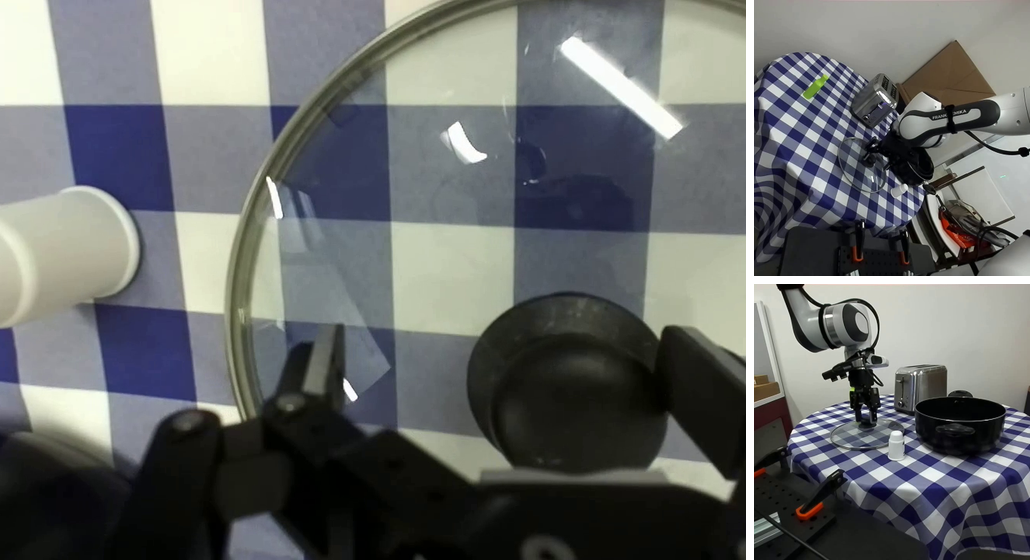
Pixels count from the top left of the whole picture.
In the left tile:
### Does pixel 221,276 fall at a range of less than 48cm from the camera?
Yes

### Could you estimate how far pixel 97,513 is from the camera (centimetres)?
23.1cm

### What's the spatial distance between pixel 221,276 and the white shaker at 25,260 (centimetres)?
6.7cm

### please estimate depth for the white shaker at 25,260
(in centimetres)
19.1cm

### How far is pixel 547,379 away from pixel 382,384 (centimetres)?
8.5cm

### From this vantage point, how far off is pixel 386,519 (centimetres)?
8.5cm

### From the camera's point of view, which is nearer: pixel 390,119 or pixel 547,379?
Pixel 547,379

